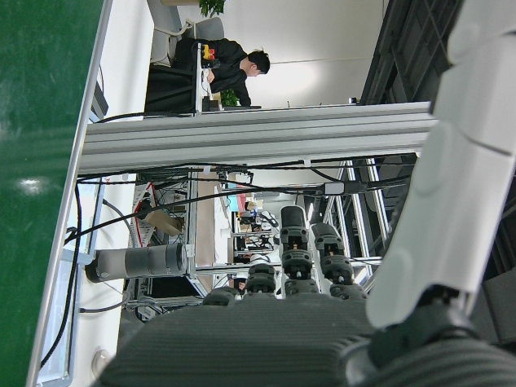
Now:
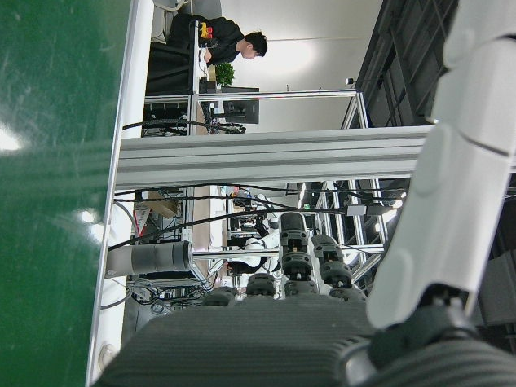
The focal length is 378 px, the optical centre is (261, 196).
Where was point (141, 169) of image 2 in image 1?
[120, 151]
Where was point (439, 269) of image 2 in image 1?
on the gripper
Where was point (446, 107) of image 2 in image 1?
on the gripper
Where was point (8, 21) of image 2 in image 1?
out of view
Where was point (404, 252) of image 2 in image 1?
on the gripper
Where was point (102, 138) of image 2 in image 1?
[65, 96]
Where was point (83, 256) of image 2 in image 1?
[37, 199]
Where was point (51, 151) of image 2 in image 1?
[1, 87]
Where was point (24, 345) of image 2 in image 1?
out of view
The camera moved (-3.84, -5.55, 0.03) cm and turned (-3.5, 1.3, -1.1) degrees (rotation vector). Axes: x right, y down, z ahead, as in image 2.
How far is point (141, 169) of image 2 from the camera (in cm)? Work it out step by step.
In image 1: (120, 151)
Lens distortion: small
Corrected for the turn = (120, 151) rotated by (3.5, -1.3, 1.1) degrees = (110, 124)
Parallax in y = 124 - 169 = -45 px
Pixels from centre = 124 - 196 = -72 px
Depth = (focal length * move down - pixels from centre * move ahead) / parallax = (378 * (-5.55) - (-72) * 0.03) / (-45) = (-2097.9 - (-2.16)) / (-45) = -2095.74 / (-45) = 46.6 cm
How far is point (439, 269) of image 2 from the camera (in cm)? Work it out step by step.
In image 1: it moves with the camera, so can't triangulate
Depth by eye ≈ 6.6 cm
